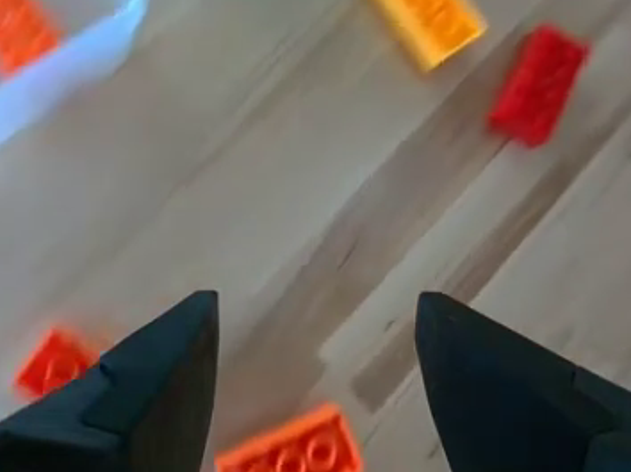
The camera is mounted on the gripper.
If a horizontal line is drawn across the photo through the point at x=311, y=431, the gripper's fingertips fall above it.
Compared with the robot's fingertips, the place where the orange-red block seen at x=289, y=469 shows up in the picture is lower.
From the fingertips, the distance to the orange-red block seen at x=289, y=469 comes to 19 cm.
